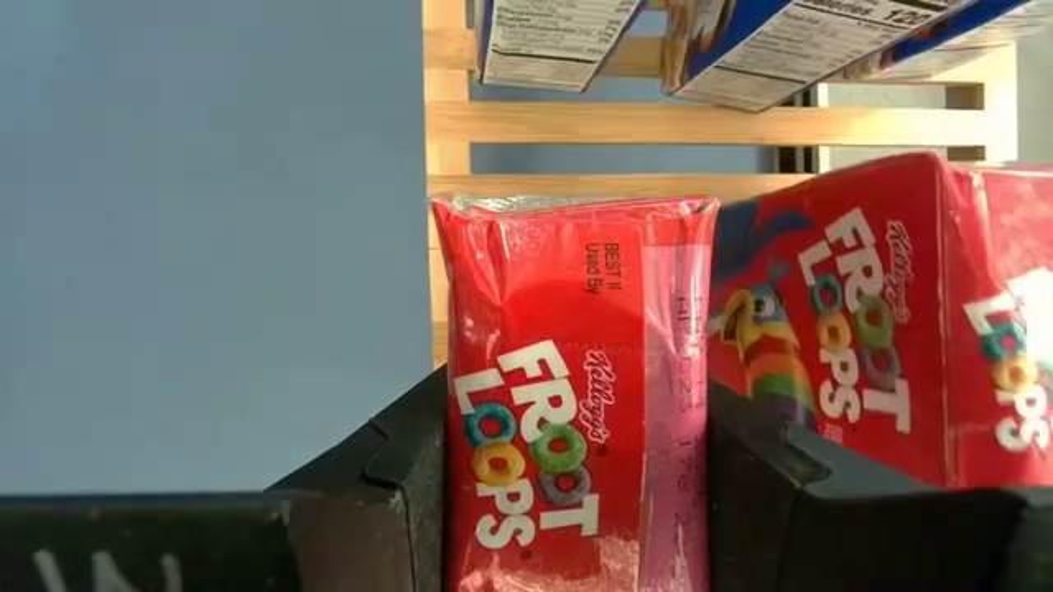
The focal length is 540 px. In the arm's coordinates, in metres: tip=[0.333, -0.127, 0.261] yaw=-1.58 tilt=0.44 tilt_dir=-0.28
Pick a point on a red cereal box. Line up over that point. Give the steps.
Red cereal box: at (579, 272)
Going straight down, the gripper lands at: (575, 383)
Offset right in the image: about -0.005 m
Offset up in the image: about 0.020 m
Image right, in the arm's axes = (cos(yaw), sin(yaw)) = (cos(-1.58), sin(-1.58)) = (-0.009, -1.000)
Image up, in the arm's axes = (-sin(yaw), cos(yaw)) = (1.000, -0.009)
Move = offset right * image right + offset up * image up = -0.005 * (-0.009, -1.000) + 0.020 * (1.000, -0.009) = (0.020, 0.005) m
New position = tip + move = (0.333, -0.127) + (0.020, 0.005) = (0.353, -0.122) m
Distance to move = sqrt(0.020^2 + 0.005^2) = 0.021 m
Lined up before the move (within 0.02 m)? 0.021 >= 0.02, so no
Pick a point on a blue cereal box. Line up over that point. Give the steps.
Blue cereal box: at (547, 38)
Going straight down, the gripper lands at: (575, 383)
Offset right in the image: about 0.001 m
Offset up in the image: about 0.095 m
Image right, in the arm's axes = (cos(yaw), sin(yaw)) = (cos(-1.58), sin(-1.58)) = (-0.009, -1.000)
Image up, in the arm's axes = (-sin(yaw), cos(yaw)) = (1.000, -0.009)
Move = offset right * image right + offset up * image up = 0.001 * (-0.009, -1.000) + 0.095 * (1.000, -0.009) = (0.095, -0.002) m
New position = tip + move = (0.333, -0.127) + (0.095, -0.002) = (0.428, -0.129) m
Distance to move = sqrt(0.095^2 + (-0.002)^2) = 0.095 m
Lined up before the move (within 0.02 m)? 0.095 >= 0.02, so no
